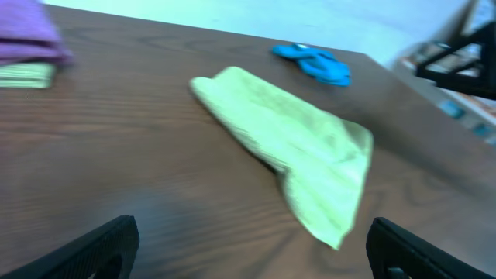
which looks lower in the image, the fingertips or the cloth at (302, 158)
The fingertips.
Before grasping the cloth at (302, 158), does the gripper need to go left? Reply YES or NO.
NO.
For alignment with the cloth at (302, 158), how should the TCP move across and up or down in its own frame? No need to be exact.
79 mm right; 118 mm down.
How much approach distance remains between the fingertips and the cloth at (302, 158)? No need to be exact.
255 mm.
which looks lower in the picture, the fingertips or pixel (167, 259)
Pixel (167, 259).
